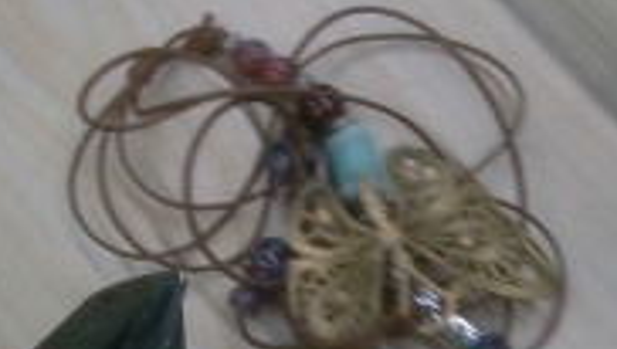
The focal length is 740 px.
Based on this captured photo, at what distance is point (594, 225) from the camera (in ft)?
0.46

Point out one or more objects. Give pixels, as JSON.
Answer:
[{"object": "butterfly necklace", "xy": [391, 255]}]

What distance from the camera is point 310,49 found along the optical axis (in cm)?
16.1

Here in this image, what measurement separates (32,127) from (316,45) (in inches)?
2.40

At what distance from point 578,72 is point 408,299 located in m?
0.06

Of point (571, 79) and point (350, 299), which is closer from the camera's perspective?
point (350, 299)

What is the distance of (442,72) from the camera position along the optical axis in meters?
0.16

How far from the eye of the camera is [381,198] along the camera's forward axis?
13.7 centimetres

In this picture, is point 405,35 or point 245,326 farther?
point 405,35

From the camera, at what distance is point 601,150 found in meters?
0.15

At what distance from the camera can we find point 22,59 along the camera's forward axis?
0.17 meters

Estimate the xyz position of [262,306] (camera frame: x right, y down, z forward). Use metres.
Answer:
(-0.008, 0.025, 0.137)

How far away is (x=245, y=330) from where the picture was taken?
0.448 feet

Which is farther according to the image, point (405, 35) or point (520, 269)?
point (405, 35)

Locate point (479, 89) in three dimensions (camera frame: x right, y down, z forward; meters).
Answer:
(0.036, -0.017, 0.154)

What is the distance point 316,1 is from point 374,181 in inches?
1.90

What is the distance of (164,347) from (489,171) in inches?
3.29

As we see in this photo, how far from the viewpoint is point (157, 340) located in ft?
0.28
